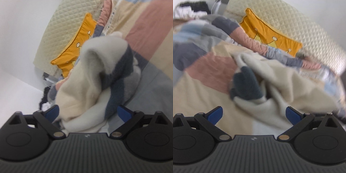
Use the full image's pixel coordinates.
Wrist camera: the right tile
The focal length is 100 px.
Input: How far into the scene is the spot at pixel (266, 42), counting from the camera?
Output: 29.4 inches
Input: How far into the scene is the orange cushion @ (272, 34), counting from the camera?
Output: 32.1 inches
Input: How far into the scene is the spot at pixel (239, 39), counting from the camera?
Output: 20.2 inches
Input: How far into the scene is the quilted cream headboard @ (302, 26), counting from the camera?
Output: 34.5 inches
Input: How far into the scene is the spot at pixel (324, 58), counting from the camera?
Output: 41.8 inches
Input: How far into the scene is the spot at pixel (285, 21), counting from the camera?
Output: 33.8 inches
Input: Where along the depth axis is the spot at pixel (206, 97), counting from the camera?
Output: 7.7 inches
